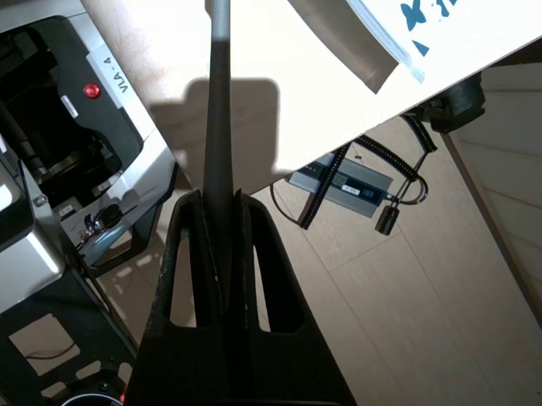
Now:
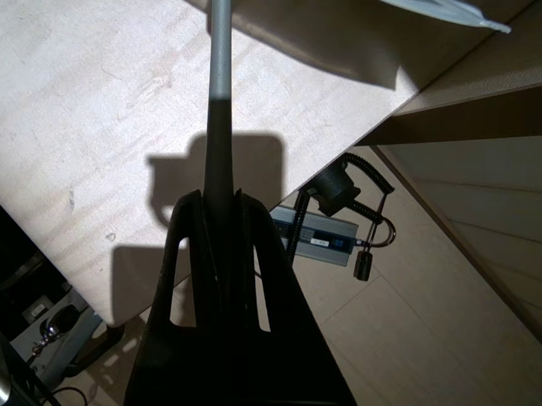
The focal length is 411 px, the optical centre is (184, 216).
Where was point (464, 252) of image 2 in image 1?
[489, 223]
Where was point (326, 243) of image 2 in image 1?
[357, 192]
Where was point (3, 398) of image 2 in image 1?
[56, 273]
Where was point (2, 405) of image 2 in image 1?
[55, 280]
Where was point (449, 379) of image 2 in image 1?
[441, 339]
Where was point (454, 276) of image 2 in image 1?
[472, 244]
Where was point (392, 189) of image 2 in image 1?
[434, 148]
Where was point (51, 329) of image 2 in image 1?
[97, 223]
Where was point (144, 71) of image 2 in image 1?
out of view
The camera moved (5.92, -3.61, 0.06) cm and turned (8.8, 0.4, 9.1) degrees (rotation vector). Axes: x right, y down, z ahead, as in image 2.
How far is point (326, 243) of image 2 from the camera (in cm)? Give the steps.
Same point in image 1: (357, 192)
Lens distortion: small
Corrected for the turn = (357, 192) rotated by (-8.8, -0.4, -9.1) degrees = (352, 228)
Parallax in x = 352 - 326 = 26 px
Pixels from centre = 352 - 184 = 168 px
Depth = (focal length * move right - pixels from centre * move ahead) / parallax = (411 * 5.92 - 168 * 0.06) / 26 = (2433.12 - 10.08) / 26 = 2423.04 / 26 = 93.2 cm
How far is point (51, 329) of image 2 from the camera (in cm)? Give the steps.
Same point in image 1: (97, 223)
Lens distortion: small
Corrected for the turn = (97, 223) rotated by (-8.8, -0.4, -9.1) degrees = (100, 301)
Parallax in x = 100 - 51 = 49 px
Pixels from centre = 100 - 184 = -84 px
Depth = (focal length * move right - pixels from centre * move ahead) / parallax = (411 * 5.92 - (-84) * 0.06) / 49 = (2433.12 - (-5.04)) / 49 = 2438.16 / 49 = 49.8 cm
